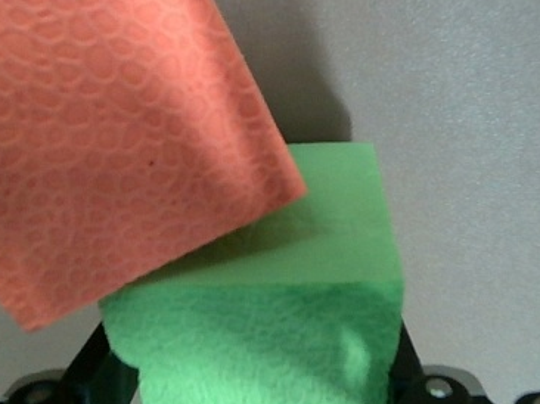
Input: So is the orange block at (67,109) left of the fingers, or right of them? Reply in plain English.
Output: Relative to my fingers, the orange block at (67,109) is on my left.
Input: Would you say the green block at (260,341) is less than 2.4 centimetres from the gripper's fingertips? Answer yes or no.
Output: No
